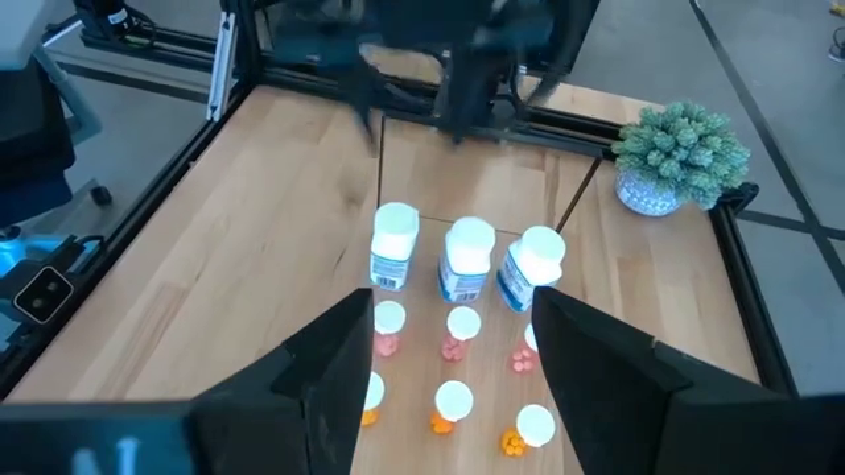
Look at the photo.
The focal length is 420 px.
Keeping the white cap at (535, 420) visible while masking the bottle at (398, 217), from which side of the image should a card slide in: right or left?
Left
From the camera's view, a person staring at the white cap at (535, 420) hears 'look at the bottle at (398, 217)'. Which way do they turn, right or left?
Left
